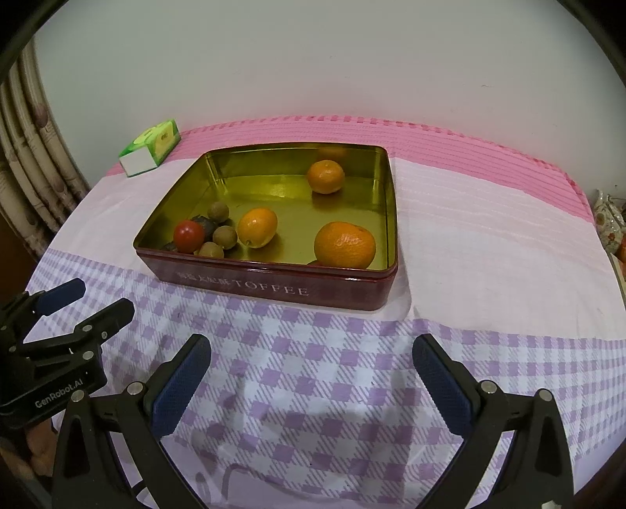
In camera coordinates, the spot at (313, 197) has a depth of 27 centimetres.
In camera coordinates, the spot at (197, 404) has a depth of 15 centimetres.
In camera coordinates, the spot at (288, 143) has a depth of 26 centimetres.
